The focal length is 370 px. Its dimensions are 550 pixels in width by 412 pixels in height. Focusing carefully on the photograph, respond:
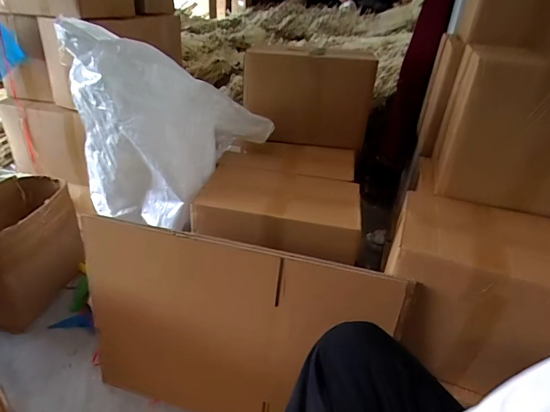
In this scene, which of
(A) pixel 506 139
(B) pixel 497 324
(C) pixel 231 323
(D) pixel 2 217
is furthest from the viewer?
(D) pixel 2 217

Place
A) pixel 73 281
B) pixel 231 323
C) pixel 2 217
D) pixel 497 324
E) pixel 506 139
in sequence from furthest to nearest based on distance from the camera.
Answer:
pixel 73 281
pixel 2 217
pixel 231 323
pixel 506 139
pixel 497 324

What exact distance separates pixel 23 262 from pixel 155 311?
447mm

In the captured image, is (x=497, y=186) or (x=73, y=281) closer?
(x=497, y=186)

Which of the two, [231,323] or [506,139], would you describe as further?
[231,323]

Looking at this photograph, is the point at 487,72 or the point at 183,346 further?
the point at 183,346

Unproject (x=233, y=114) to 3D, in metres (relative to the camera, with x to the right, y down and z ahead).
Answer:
(-0.102, -0.223, 0.906)

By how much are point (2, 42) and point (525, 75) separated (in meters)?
1.30

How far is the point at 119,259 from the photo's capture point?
2.328ft

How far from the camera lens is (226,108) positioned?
0.88 meters

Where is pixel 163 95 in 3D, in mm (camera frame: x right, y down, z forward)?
(-224, -221, 733)

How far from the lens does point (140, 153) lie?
73.9 centimetres

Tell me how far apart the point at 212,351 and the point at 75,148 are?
73.4 cm

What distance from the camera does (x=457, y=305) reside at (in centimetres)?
62.0

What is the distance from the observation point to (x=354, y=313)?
2.263 feet

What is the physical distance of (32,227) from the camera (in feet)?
3.10

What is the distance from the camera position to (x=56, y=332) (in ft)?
3.28

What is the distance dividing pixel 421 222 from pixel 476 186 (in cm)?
14.7

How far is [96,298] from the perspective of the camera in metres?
0.78

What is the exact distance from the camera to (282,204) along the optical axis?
805mm

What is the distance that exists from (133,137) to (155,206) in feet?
0.59

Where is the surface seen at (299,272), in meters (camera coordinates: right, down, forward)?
(0.041, 0.117, 0.670)

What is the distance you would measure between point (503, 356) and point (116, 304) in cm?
71.4
